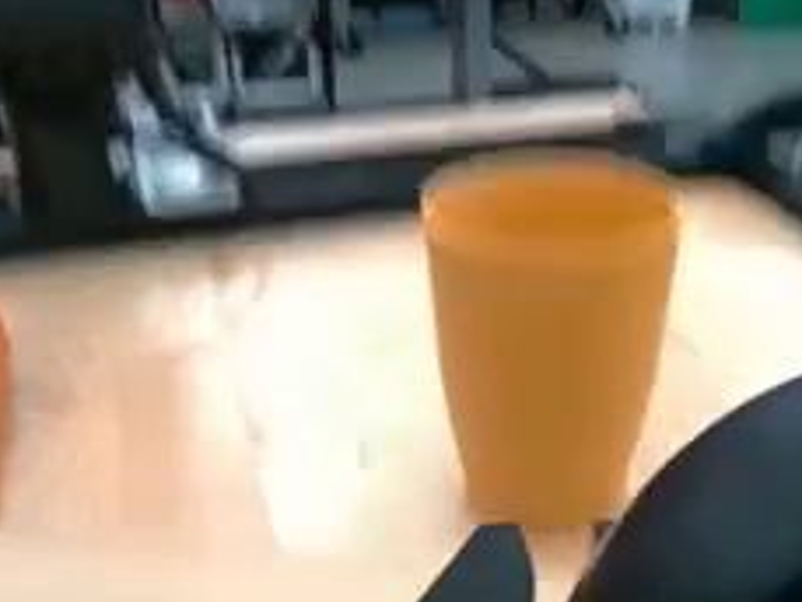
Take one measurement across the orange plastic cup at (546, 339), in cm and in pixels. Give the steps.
Actual span ≈ 6.5 cm
Edges: (439, 339), (660, 339)
Span in pixels = 660 - 439 = 221 px
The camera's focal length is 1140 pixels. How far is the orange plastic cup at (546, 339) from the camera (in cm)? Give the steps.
Distance from the camera = focal length * actual span / span in pixels = 1140 * 6.5 / 221 = 33.5 cm
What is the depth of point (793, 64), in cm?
381.9
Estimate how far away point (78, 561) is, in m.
0.282
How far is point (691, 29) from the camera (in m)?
4.262
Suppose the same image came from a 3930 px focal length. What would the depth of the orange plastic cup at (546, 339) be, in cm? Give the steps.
Distance from the camera = focal length * actual span / span in pixels = 3930 * 6.5 / 221 = 115.6 cm
